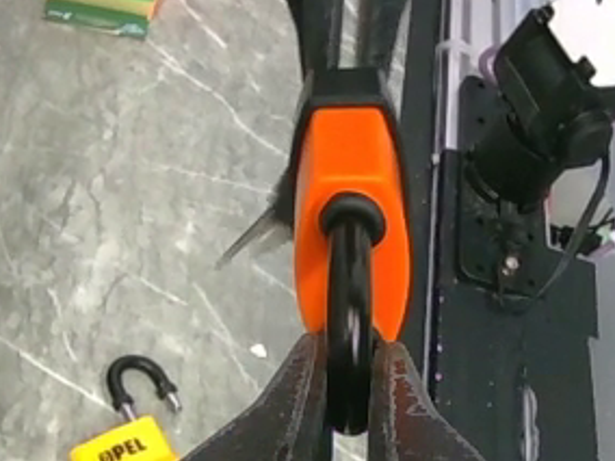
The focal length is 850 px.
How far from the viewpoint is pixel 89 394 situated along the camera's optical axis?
0.455 m

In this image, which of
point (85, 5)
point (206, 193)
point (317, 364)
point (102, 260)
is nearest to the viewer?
point (317, 364)

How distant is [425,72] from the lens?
2.263ft

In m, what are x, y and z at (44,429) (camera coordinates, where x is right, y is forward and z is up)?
(-0.132, 0.439, -0.101)

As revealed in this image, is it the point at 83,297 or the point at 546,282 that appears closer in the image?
the point at 83,297

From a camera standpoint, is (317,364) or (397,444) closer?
(397,444)

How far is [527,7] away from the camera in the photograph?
0.776 metres

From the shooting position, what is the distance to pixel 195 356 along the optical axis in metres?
0.486

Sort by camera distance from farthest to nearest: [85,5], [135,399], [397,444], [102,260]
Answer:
[85,5], [102,260], [135,399], [397,444]

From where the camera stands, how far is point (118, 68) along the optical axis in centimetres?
58.8

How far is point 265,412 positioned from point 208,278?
41.4 centimetres

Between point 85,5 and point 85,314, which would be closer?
point 85,314

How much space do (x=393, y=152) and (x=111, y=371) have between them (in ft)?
1.104

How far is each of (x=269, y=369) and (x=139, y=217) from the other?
0.122 meters

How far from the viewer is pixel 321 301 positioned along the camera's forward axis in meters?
0.143

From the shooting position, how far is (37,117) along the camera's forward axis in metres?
0.545

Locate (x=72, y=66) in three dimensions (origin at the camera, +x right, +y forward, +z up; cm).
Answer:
(-15.2, 57.6, 10.7)

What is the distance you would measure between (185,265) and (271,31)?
0.225 metres

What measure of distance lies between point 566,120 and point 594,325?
0.156m

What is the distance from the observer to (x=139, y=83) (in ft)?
1.919

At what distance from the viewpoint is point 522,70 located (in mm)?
532

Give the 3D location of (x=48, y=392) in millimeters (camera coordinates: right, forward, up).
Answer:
(-133, 450, -84)

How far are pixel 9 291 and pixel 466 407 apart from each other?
10.75 inches
